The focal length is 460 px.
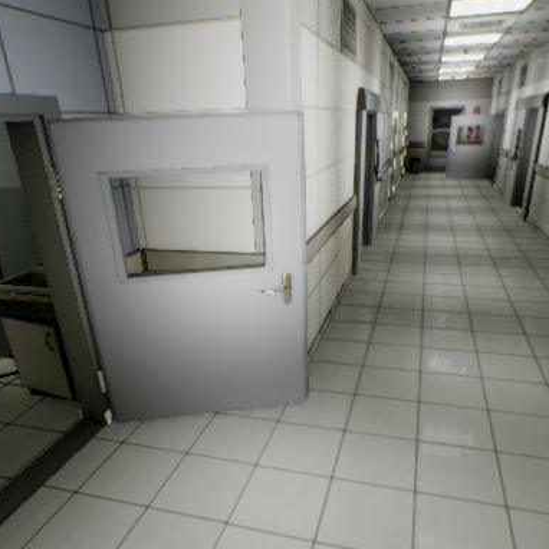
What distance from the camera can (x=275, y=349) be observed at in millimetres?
3329

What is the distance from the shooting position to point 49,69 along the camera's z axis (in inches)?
115

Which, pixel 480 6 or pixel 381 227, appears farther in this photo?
pixel 381 227

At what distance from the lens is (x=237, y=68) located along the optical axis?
3.19 m

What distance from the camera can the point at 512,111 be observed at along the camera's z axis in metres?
13.0

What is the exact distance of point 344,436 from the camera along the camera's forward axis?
3092mm

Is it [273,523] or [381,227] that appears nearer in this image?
[273,523]

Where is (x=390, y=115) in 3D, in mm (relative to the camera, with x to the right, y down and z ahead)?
(2692, -3550, 11250)

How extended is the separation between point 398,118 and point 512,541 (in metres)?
13.8

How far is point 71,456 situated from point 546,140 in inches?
372

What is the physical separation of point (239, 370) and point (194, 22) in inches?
90.3

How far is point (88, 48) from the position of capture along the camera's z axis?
323 centimetres

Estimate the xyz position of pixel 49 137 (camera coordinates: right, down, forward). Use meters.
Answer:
(-1.29, -0.76, 2.82)

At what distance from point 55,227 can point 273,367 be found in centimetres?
172

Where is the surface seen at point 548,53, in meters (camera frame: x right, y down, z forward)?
(5.37, -4.20, 9.63)

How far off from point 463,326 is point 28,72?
14.0 feet

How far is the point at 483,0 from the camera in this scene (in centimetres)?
617

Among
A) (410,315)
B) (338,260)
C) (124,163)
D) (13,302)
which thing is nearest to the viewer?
(124,163)

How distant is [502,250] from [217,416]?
612 cm

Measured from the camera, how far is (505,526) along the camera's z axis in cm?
227

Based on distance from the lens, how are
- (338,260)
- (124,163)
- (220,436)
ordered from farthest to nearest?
(338,260) > (220,436) > (124,163)

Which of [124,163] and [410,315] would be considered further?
[410,315]

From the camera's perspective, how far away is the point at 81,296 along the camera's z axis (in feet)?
10.2
